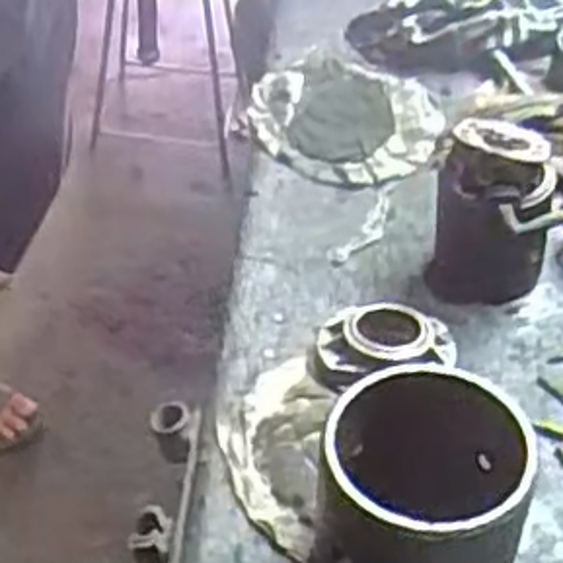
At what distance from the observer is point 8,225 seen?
159.0 centimetres

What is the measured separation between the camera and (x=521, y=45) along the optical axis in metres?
1.003

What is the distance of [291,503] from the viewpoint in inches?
26.27

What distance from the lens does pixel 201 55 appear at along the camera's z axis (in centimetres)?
230.5

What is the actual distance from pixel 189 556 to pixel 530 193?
1.059 feet

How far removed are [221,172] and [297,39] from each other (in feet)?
3.704

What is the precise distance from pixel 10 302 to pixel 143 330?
0.223 meters

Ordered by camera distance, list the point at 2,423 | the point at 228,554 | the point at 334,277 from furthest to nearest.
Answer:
the point at 2,423
the point at 334,277
the point at 228,554

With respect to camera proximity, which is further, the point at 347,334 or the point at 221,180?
the point at 221,180

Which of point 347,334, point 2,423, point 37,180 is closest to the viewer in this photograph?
point 347,334

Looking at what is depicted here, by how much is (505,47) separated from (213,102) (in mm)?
1293

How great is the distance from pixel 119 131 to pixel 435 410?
5.470ft

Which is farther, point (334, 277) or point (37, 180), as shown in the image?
point (37, 180)

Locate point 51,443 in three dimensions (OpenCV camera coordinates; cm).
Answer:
(-32.7, 23.1, 165.1)

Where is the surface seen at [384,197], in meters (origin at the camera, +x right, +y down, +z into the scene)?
(0.081, -0.065, 0.899)

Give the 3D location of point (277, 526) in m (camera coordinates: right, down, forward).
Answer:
(-0.002, 0.142, 0.660)

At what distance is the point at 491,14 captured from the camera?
996 millimetres

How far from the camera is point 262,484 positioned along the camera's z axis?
0.678 metres

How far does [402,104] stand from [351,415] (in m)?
0.433

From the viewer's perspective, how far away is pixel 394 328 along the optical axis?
75.4 cm

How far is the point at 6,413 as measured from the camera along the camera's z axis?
167.3 cm

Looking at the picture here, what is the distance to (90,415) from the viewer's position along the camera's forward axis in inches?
64.92

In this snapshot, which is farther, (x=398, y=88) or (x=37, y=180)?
(x=37, y=180)
